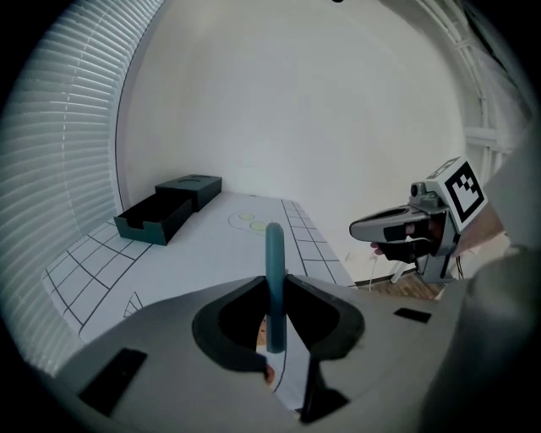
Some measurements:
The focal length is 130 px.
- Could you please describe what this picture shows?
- A wide-angle view from a gripper shows a slim teal object between its black fingers, above a white surface with black line patterns, with a dark open box near the wall and another gripper held at the right.
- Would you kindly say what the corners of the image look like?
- Darkened to black
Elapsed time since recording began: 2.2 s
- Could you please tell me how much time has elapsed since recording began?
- 2.2 s
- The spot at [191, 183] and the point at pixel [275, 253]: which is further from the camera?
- The farther one is the spot at [191, 183].
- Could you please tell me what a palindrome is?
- A palindrome is a word or phrase that reads the same forwards and backwards.
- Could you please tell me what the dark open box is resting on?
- The white patterned surface
